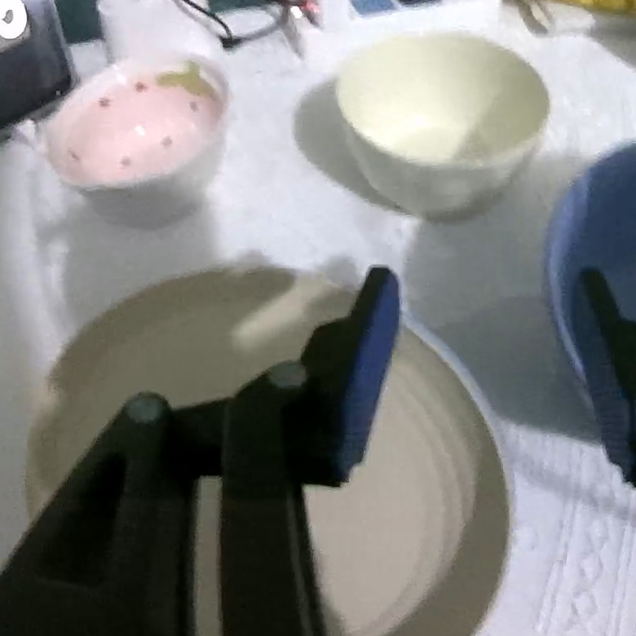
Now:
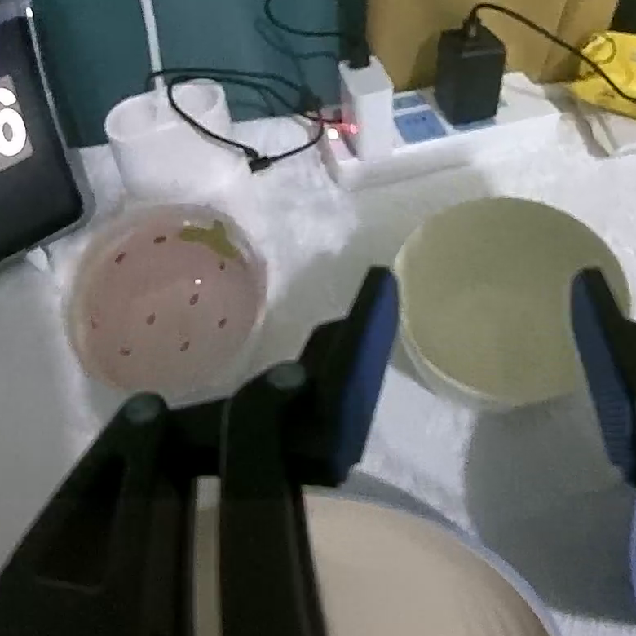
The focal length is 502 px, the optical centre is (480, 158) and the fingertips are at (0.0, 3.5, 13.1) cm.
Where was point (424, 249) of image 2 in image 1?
[373, 74]
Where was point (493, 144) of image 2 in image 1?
[439, 21]
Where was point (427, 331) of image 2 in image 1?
[376, 139]
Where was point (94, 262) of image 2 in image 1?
[79, 107]
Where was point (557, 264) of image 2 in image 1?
[493, 92]
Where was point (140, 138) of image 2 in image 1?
[128, 11]
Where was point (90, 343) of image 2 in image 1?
[71, 166]
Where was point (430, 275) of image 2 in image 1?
[378, 94]
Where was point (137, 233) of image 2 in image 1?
[120, 82]
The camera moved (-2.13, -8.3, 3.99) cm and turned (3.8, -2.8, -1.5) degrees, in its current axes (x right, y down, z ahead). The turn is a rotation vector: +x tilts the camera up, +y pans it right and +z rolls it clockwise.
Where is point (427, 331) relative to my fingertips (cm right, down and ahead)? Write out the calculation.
Same point in image 1: (376, 139)
Lens distortion: small
Corrected for the turn = (376, 139) rotated by (-3.8, 2.8, 1.5) degrees = (401, 170)
Parallax in y = 170 - 331 = -161 px
Pixels from centre = 170 - 158 = 12 px
Depth = (focal length * move down - pixels from centre * move ahead) / parallax = (502 * (-8.3) - 12 * 3.99) / (-161) = (-4166.6 - 47.88) / (-161) = -4214.48 / (-161) = 26.2 cm
Right of the camera ~ -2.9 cm
Down from the camera ~ 9.5 cm
Offset = (right, down, depth) - fingertips = (-2.9, 9.5, 26.2) - (0.0, 3.5, 13.1) = (-2.9, 6.0, 13.1) cm
Would closing now pinch that exact spot? no
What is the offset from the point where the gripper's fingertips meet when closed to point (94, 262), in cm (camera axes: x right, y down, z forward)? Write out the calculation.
Same point in image 1: (79, 107)
Lens distortion: too large to triangulate
Estimated depth ~ 21.5 cm
Right of the camera ~ -21.7 cm
Down from the camera ~ 5.9 cm
Offset = (right, down, depth) - fingertips = (-21.7, 5.9, 21.5) - (0.0, 3.5, 13.1) = (-21.7, 2.4, 8.4) cm
Would closing now pinch that exact spot? no
